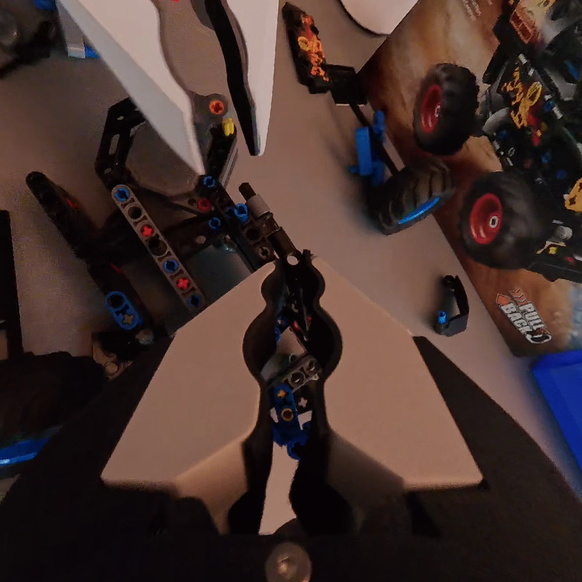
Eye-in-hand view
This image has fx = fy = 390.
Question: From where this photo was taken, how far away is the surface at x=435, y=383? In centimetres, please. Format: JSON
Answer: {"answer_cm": 8.1}

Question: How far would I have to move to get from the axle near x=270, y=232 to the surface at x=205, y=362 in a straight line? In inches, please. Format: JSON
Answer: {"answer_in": 3.0}

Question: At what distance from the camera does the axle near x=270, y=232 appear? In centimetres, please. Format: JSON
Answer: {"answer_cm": 15.0}

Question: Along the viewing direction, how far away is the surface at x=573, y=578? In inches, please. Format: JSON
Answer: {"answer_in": 2.0}

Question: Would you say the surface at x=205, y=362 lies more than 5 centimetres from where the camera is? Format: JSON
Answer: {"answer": true}

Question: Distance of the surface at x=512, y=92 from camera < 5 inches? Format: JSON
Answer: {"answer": false}

